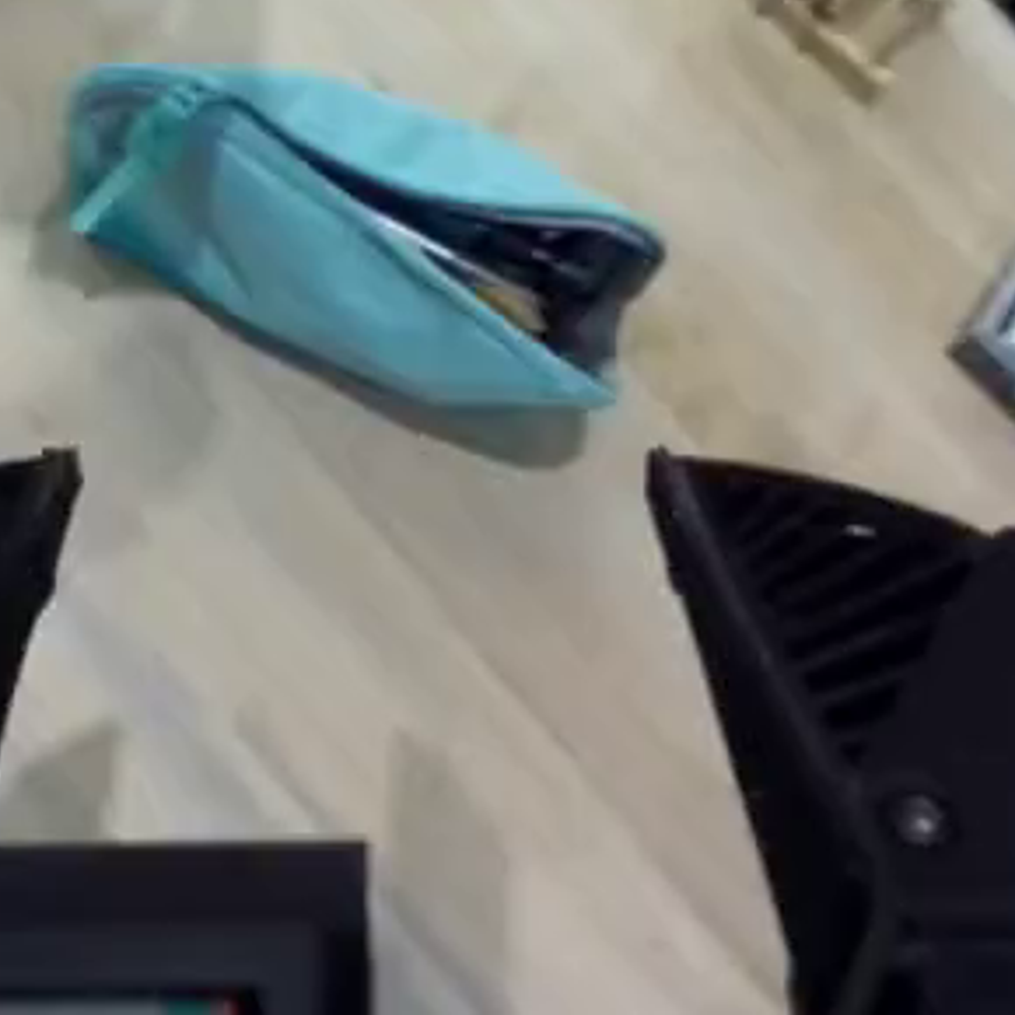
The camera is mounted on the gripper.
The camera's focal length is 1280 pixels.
<question>Let me know the depth of the teal bag. Reply in plain English.</question>
<answer>45.1 centimetres or so.</answer>
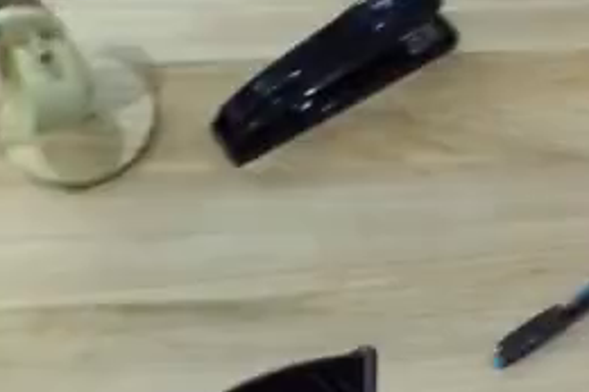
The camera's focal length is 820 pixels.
<question>Let me know the depth of the black stapler at pixel (381,41). Reply in plain English.</question>
<answer>53.7 centimetres or so.</answer>
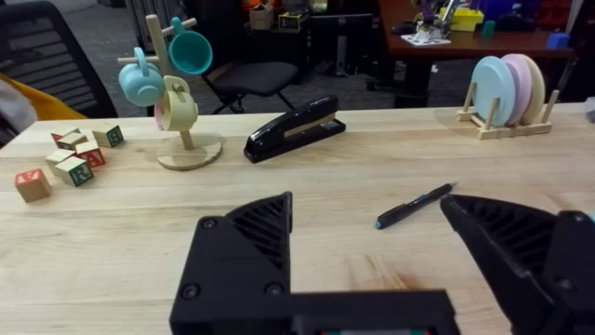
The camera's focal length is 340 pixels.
<question>Let me know the depth of the pen. Reply in plain English.</question>
<answer>40.4 centimetres or so.</answer>
